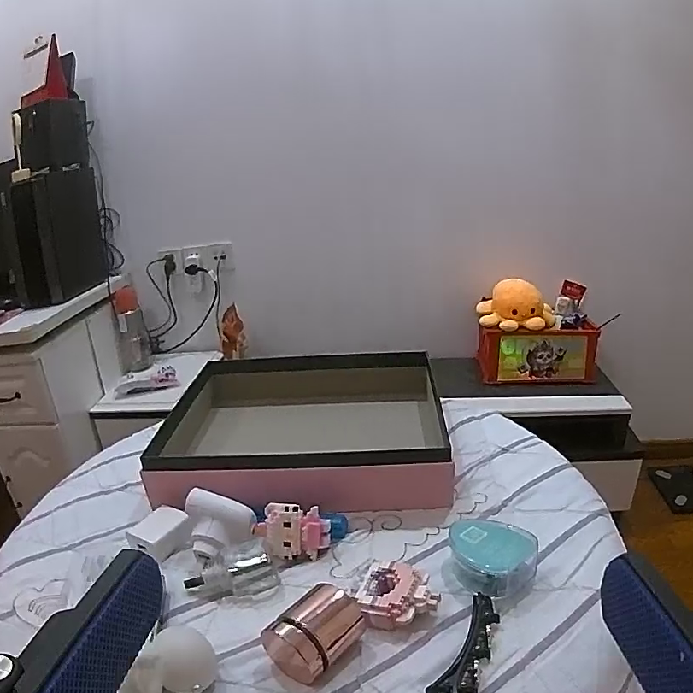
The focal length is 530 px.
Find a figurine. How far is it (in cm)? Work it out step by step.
Position in the image: (513, 306)
Endpoints: (515, 278), (517, 329)
Apparent size = sqrt((517 - 515)^2 + (329 - 278)^2) = 51 px
True size: about 13.9 cm
Depth = focal length * true size / apparent size = 530 * 13.9 / 51 = 144.5 cm
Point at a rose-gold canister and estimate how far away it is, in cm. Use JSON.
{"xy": [324, 622], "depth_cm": 30.7}
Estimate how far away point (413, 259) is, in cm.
151.5
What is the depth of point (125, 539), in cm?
42.8
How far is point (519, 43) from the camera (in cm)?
121.7
